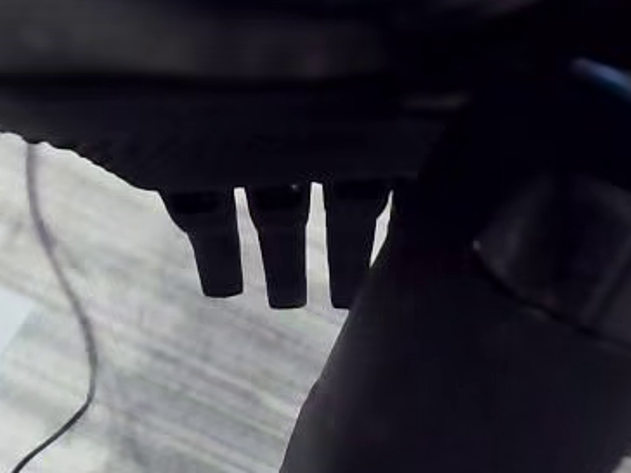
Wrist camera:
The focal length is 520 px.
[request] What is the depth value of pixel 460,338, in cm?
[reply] 4.7 centimeters
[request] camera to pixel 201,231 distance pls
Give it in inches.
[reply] 5.7 inches
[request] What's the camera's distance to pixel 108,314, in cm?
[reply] 61.7 centimeters
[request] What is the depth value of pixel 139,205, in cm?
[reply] 67.6 centimeters
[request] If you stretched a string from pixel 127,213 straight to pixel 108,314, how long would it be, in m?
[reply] 0.129 meters
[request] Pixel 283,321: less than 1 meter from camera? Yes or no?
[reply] yes
